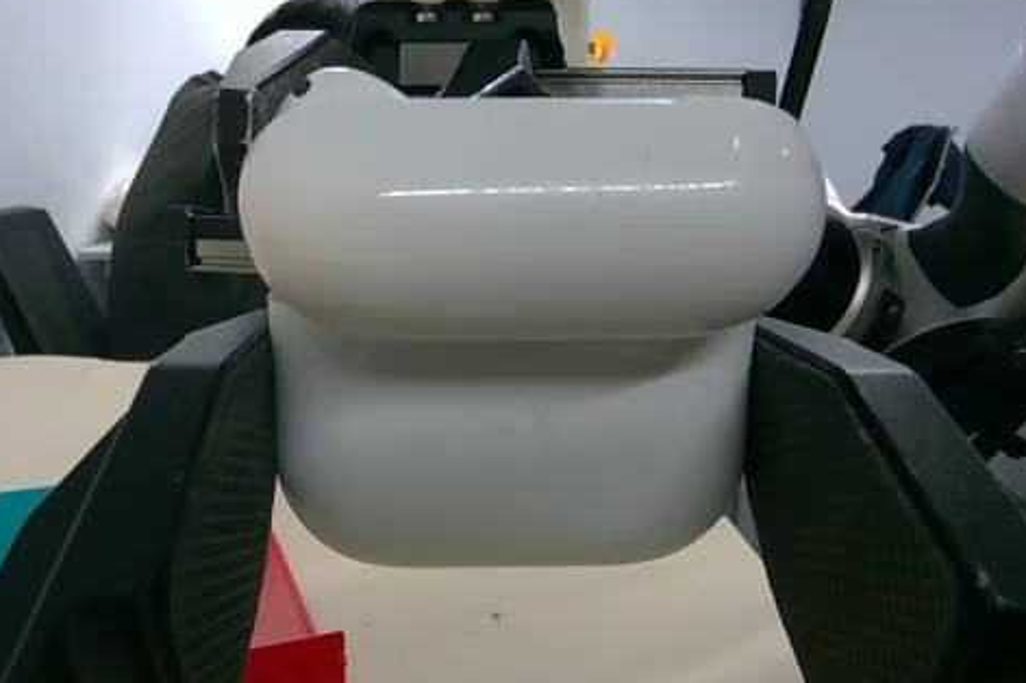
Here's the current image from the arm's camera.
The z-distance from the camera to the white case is 3.2 in.
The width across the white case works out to 1.9 in.
